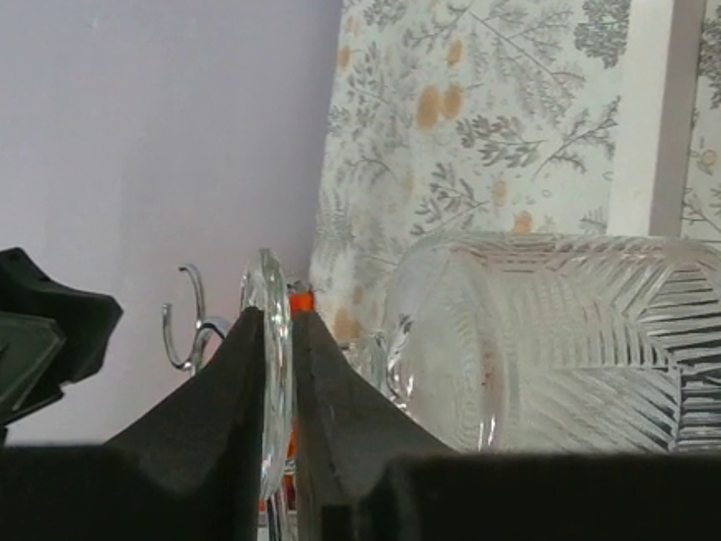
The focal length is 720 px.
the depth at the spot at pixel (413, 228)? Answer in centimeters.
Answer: 62.4 cm
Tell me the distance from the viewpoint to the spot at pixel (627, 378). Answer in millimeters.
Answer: 171 mm
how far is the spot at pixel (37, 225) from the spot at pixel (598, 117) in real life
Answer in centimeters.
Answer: 62.0 cm
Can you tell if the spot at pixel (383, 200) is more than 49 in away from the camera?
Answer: No
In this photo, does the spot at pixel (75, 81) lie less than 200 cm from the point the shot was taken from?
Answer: Yes
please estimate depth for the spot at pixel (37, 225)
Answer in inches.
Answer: 30.7 in
